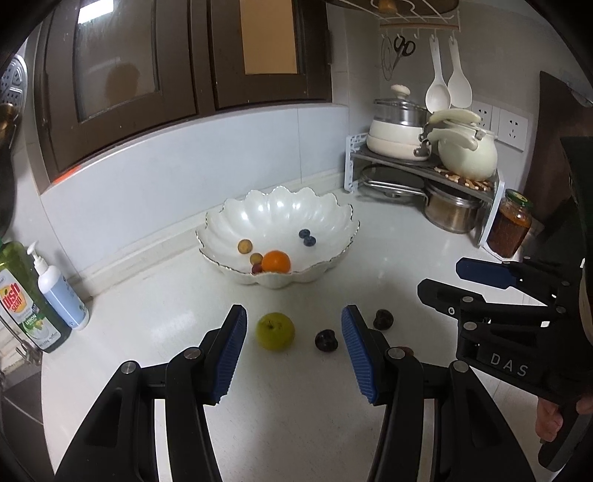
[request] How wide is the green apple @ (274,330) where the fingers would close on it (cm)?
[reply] The green apple @ (274,330): about 4.6 centimetres.
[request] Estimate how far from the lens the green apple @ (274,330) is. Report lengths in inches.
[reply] About 10.0 inches from the camera.
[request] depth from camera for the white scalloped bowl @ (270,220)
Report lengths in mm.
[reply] It's about 500 millimetres away.
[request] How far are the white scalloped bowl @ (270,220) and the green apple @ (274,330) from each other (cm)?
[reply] 29.7 centimetres or so.
